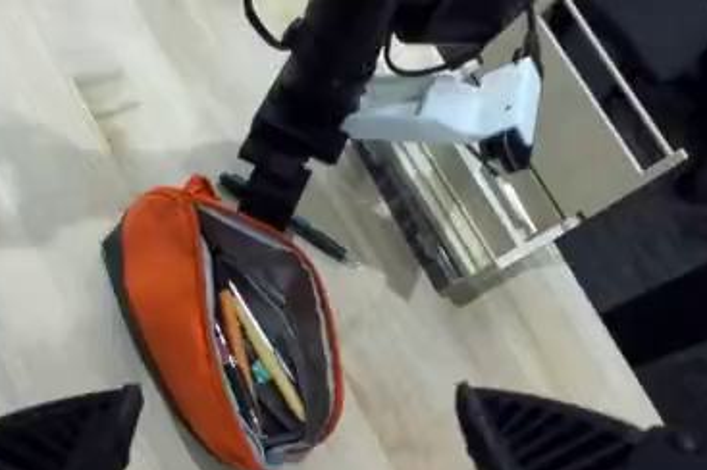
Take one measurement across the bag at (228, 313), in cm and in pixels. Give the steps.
True size: about 21.4 cm
Opposite edges: (166, 187), (300, 456)
Apparent size = sqrt((300 - 166)^2 + (456 - 187)^2) = 301 px
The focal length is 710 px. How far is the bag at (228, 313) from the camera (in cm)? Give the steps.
Depth = focal length * true size / apparent size = 710 * 21.4 / 301 = 50.5 cm
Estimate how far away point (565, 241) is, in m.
2.039
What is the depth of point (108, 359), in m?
0.521
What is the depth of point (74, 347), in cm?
51.3
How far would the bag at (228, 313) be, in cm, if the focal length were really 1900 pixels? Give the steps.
Depth = focal length * true size / apparent size = 1900 * 21.4 / 301 = 135.1 cm
